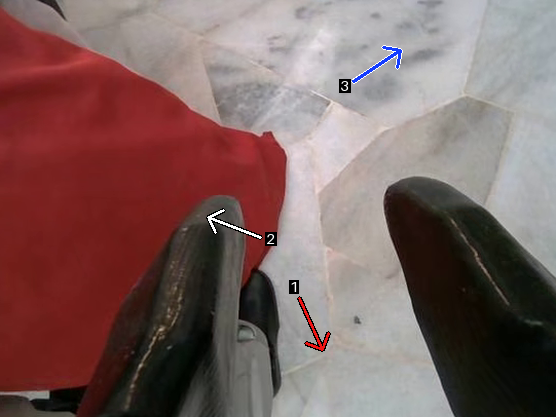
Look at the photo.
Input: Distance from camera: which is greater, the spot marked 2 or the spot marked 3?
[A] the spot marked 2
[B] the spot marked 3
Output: B
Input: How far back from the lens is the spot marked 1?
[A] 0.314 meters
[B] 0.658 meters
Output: B
